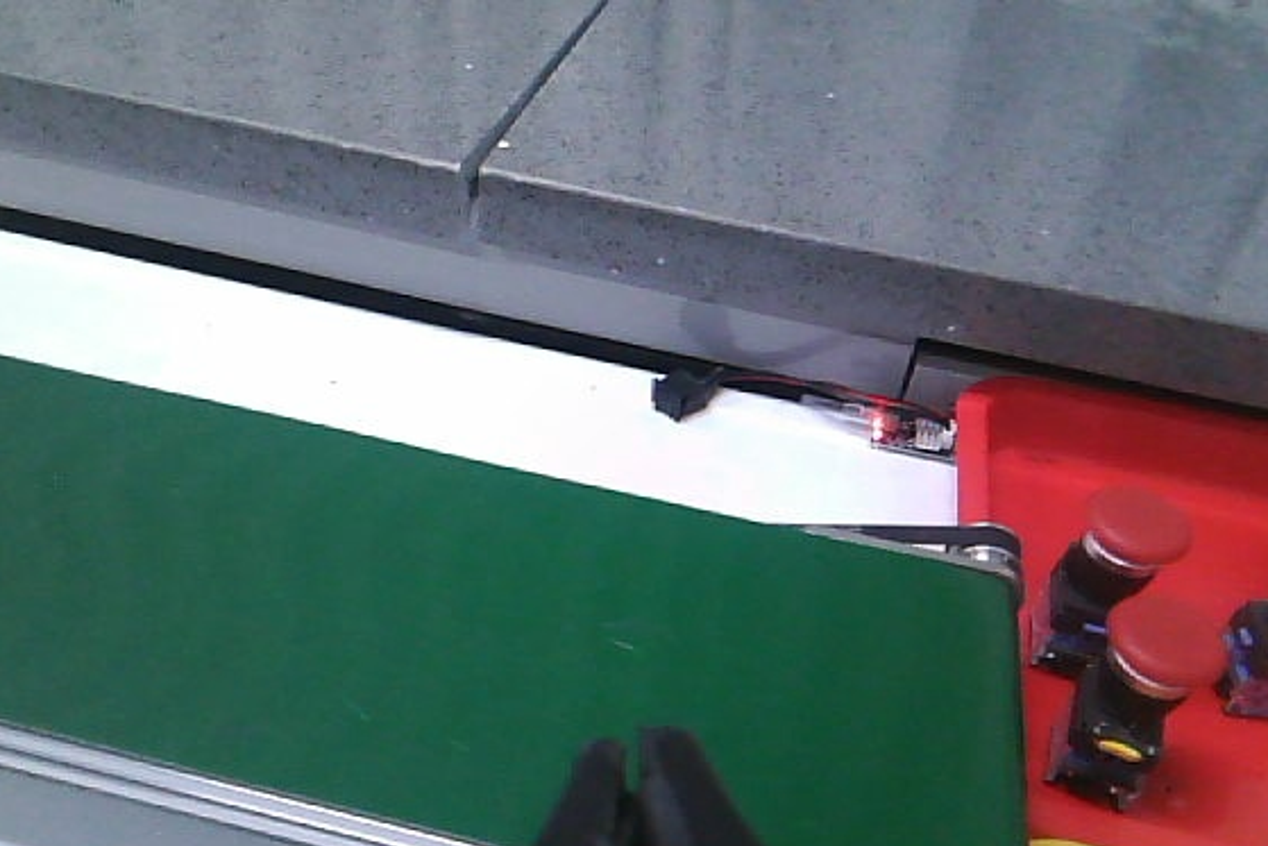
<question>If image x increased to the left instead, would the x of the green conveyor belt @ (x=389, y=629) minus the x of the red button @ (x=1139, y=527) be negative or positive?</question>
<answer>Positive.</answer>
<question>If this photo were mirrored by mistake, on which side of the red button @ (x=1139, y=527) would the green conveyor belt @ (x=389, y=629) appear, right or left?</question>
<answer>Right.</answer>
